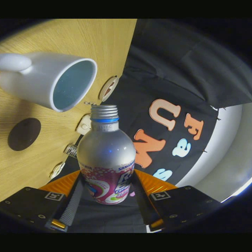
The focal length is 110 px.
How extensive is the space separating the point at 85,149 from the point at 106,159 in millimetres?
24

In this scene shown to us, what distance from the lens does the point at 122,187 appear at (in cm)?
11.8

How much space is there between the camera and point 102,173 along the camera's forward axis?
0.331ft

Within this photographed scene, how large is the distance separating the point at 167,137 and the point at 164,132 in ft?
0.176

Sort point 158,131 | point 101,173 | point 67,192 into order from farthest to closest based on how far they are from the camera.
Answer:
point 158,131, point 101,173, point 67,192

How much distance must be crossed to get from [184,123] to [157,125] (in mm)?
264

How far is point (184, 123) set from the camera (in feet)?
2.756

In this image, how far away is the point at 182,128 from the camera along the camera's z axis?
0.836m

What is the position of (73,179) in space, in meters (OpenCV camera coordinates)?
(-0.055, 0.068, 0.100)

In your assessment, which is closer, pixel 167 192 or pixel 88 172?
pixel 167 192

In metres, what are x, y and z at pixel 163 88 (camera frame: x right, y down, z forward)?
(0.310, -0.337, 0.834)

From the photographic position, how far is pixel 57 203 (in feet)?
0.159

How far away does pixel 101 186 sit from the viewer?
0.109 meters

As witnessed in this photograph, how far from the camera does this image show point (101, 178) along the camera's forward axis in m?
0.103

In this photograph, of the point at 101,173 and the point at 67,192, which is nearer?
the point at 67,192

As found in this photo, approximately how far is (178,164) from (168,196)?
3.057 feet

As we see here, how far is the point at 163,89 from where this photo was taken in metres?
0.834
